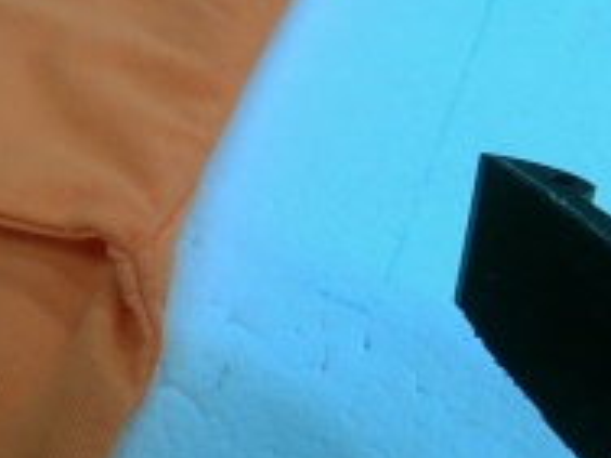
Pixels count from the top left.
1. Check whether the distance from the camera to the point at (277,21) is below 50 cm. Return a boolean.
True
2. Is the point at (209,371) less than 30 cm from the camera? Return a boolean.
True
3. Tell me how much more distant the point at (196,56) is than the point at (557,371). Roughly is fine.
About 8 cm
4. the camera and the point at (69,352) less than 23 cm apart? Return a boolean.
True
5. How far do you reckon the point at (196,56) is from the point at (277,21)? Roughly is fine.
About 3 cm
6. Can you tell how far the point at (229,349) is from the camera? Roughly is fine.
About 14 cm
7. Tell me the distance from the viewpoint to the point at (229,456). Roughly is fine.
About 13 cm
